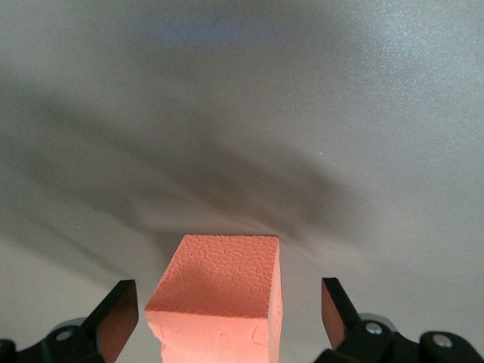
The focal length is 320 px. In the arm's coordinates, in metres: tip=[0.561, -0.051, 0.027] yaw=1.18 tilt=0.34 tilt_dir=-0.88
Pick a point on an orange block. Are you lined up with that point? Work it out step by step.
Orange block: pixel (213, 308)
Where the gripper would land: (230, 288)
Error right in the picture ~ -0.002 m
Error up in the picture ~ 0.012 m, ignoring height (the point only appears below the landing spot because of the viewpoint)
Picture right, in the arm's axes = (cos(yaw), sin(yaw)) = (cos(1.18), sin(1.18)) = (0.381, 0.925)
Picture up, in the arm's axes = (-sin(yaw), cos(yaw)) = (-0.925, 0.381)
Move = error right * picture right + error up * picture up = -0.002 * (0.381, 0.925) + 0.012 * (-0.925, 0.381) = (-0.012, 0.003) m
Target = tip + move = (0.561, -0.051) + (-0.012, 0.003) = (0.549, -0.048) m
Length of the move = sqrt((-0.012)**2 + 0.003**2) = 0.012 m
Lined up (within 0.02 m)? 0.012 < 0.02, so yes
